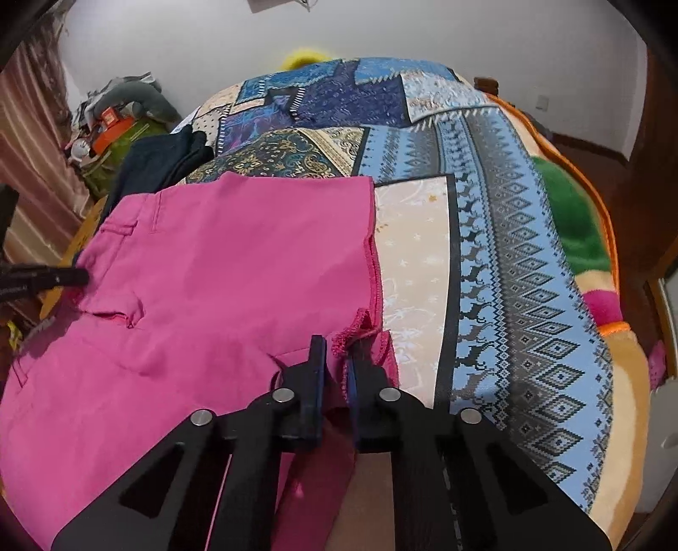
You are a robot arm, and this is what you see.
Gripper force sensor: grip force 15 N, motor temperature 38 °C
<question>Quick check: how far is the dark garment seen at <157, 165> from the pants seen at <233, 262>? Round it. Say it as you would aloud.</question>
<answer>thirty-two centimetres</answer>
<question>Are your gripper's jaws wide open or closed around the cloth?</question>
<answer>Closed around the cloth</answer>
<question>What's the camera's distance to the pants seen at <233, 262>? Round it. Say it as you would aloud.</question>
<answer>nineteen centimetres</answer>
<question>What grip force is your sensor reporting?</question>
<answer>15 N</answer>
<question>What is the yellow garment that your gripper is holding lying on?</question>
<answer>The garment at your gripper is pink, not yellow, and it is lying on a patterned bed cover.</answer>
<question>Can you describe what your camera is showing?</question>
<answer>A black gripper is pinching the edge of a pink garment spread out on a bed with a patchwork-patterned cover, with a dark piece of clothing and other items behind it.</answer>
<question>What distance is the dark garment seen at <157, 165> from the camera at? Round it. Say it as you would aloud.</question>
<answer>thirty-four centimetres</answer>
